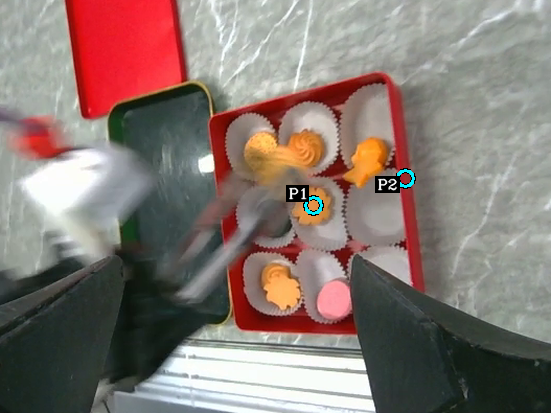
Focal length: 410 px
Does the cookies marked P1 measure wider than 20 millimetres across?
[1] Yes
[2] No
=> 1
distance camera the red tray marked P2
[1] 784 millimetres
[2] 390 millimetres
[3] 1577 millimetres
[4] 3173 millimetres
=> 2
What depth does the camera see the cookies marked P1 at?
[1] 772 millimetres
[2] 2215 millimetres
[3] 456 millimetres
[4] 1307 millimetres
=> 3
